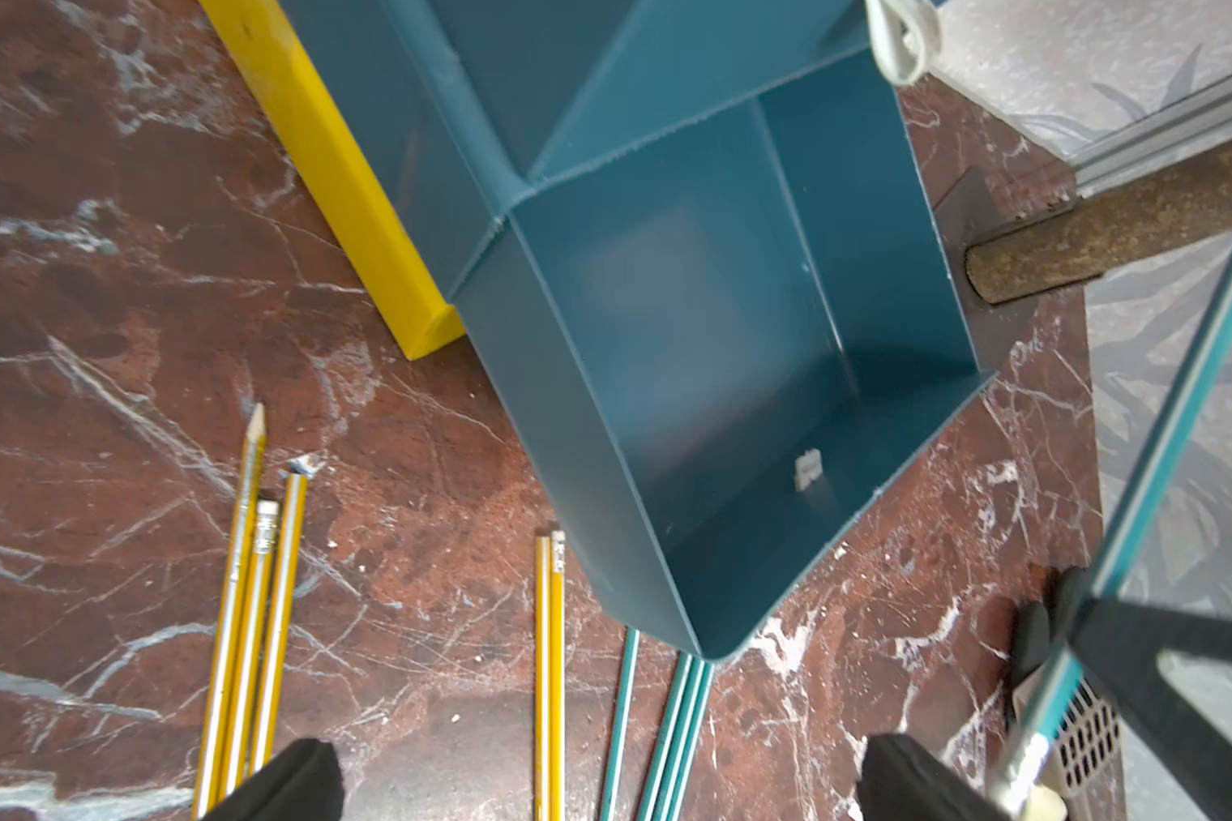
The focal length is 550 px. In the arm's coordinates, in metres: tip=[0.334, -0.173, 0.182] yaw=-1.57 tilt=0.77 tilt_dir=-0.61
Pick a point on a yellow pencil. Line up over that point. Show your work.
Yellow pencil: at (210, 760)
Going straight down, the gripper lands at: (414, 628)
Gap right in the picture ≈ -0.072 m
Gap up in the picture ≈ -0.039 m
Picture right, in the arm's axes = (cos(yaw), sin(yaw)) = (cos(-1.57), sin(-1.57)) = (0.001, -1.000)
Picture up, in the arm's axes = (-sin(yaw), cos(yaw)) = (1.000, 0.001)
Move = gap right × picture right + gap up × picture up = -0.072 × (0.001, -1.000) + (-0.039) × (1.000, 0.001) = (-0.039, 0.072) m
New position = tip + move = (0.334, -0.173) + (-0.039, 0.072) = (0.295, -0.101) m
Length of the move = √((-0.039)² + 0.072²) = 0.082 m
Lined up before moving (within 0.02 m)? 0.082 ≥ 0.02, so no
